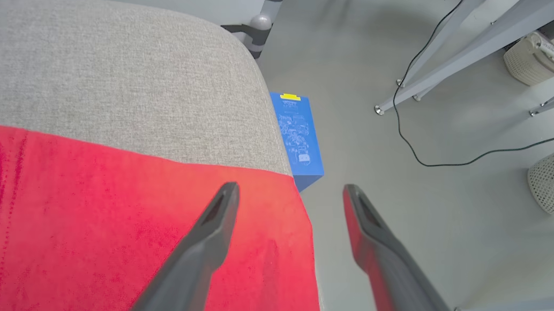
[request] Which is at a greater distance from the camera, point x=363, y=248 or point x=191, y=161? Use a full sentence.
[reply] Of point x=363, y=248 and point x=191, y=161, the one farther from the camera is point x=191, y=161.
[request] Which is at a greater distance from the camera, the grey cushion @ x=99, y=65 or point x=173, y=47? Use a full sentence.
[reply] Of the grey cushion @ x=99, y=65 and point x=173, y=47, the one farther from the camera is point x=173, y=47.
[request] Which is at a greater distance from the camera, point x=164, y=65 or point x=146, y=122? Use a full sentence.
[reply] Of point x=164, y=65 and point x=146, y=122, the one farther from the camera is point x=164, y=65.
[request] If I'm looking through this camera, how far away is point x=100, y=69? In mm, please. Tell me briefly.
[reply] The camera depth at point x=100, y=69 is 223 millimeters.
